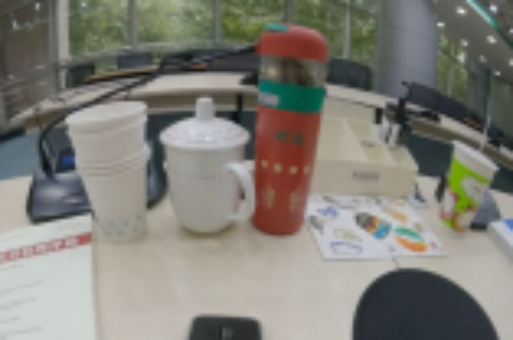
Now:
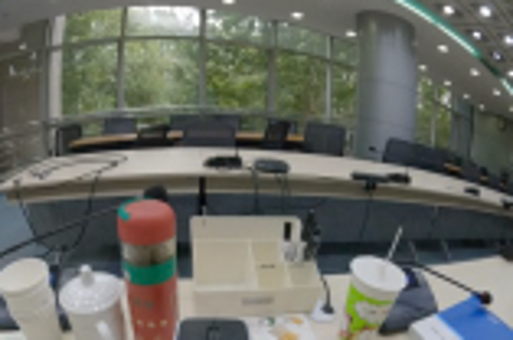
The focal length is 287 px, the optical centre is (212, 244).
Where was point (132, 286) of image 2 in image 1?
[278, 114]
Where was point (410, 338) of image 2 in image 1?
[489, 236]
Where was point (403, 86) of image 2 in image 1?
[424, 37]
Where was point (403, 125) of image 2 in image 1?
[424, 73]
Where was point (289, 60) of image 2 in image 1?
[302, 4]
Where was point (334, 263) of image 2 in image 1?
hidden
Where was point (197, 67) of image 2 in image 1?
[209, 8]
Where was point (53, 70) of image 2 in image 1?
[61, 14]
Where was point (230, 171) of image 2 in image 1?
hidden
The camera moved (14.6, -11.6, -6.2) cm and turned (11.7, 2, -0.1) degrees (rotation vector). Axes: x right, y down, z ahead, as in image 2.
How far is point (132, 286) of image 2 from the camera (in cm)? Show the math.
Same point in image 1: (278, 114)
Lens distortion: too large to triangulate
Depth by eye ≈ 32.3 cm
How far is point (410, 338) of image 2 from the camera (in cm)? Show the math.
Same point in image 1: (489, 236)
Lens distortion: too large to triangulate
Depth by eye ≈ 40.8 cm
